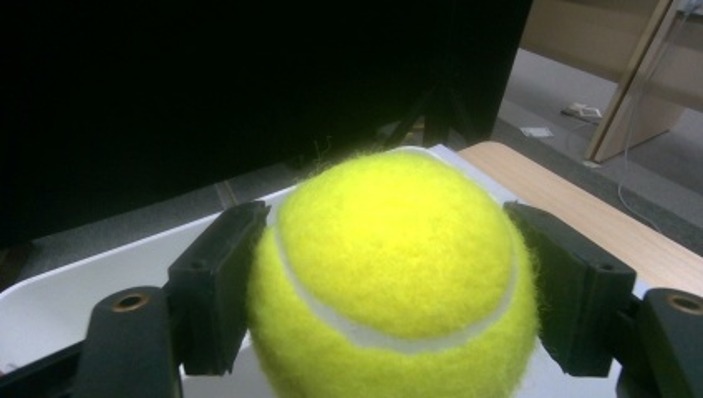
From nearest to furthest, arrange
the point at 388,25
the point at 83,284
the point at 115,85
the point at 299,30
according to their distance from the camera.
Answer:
1. the point at 83,284
2. the point at 115,85
3. the point at 299,30
4. the point at 388,25

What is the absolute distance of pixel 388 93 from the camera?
1.39 m

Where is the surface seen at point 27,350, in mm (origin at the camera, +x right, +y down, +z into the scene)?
(-179, 84, 199)

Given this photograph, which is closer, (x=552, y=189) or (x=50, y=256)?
(x=552, y=189)

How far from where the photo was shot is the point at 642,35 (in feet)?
4.12

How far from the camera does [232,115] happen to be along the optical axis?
1131mm

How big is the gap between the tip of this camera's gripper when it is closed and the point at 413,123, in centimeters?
142.3

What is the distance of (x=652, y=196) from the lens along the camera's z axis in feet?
4.55

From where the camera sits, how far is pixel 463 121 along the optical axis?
1405mm

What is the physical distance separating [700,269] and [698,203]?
4.684ft

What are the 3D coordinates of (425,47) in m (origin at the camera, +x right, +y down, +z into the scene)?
(0.272, -0.553, 1.313)

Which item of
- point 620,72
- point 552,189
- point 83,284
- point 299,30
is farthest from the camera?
point 620,72

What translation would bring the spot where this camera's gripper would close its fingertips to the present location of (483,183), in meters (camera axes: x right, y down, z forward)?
(0.137, -0.024, 0.286)

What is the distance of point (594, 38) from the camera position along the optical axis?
140.1cm

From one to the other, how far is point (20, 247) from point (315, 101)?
3.506 ft

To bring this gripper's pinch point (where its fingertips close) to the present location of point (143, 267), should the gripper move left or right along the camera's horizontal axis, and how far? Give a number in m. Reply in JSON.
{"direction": "left", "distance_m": 0.134}

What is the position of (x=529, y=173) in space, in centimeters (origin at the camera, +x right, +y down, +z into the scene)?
(22.2, -3.1, 44.6)

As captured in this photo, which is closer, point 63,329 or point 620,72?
point 63,329

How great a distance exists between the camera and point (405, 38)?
1255 mm

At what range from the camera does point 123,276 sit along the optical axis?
0.21 meters

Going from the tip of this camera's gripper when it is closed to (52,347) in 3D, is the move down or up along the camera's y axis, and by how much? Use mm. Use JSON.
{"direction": "down", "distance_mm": 80}

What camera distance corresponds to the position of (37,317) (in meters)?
0.20

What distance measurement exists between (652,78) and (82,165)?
1.88 meters

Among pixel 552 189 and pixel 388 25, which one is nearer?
pixel 552 189

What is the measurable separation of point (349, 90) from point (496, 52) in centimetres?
50.9

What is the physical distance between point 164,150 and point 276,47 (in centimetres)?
45.7

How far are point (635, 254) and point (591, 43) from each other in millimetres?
1436
